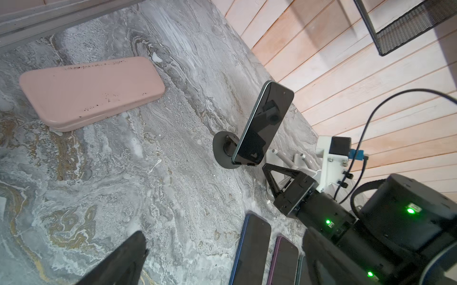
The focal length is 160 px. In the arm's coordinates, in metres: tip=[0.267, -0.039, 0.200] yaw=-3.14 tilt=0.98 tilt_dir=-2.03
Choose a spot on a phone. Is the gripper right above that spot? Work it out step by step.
Phone: at (275, 98)
Going straight down, the gripper lands at: (152, 224)
Error right in the picture: about 0.134 m
Error up in the picture: about 0.178 m
Picture right, in the arm's axes = (cos(yaw), sin(yaw)) = (cos(-3.14), sin(-3.14)) = (-1.000, -0.002)
Picture up, in the arm's axes = (-sin(yaw), cos(yaw)) = (0.002, -1.000)
Move = error right * picture right + error up * picture up = 0.134 * (-1.000, -0.002) + 0.178 * (0.002, -1.000) = (-0.134, -0.178) m
Goal = tip + move = (0.267, -0.039) + (-0.134, -0.178) = (0.133, -0.217) m
Distance to move = sqrt((-0.134)^2 + (-0.178)^2) = 0.223 m
Lined up (within 0.02 m)? 0.223 >= 0.02, so no
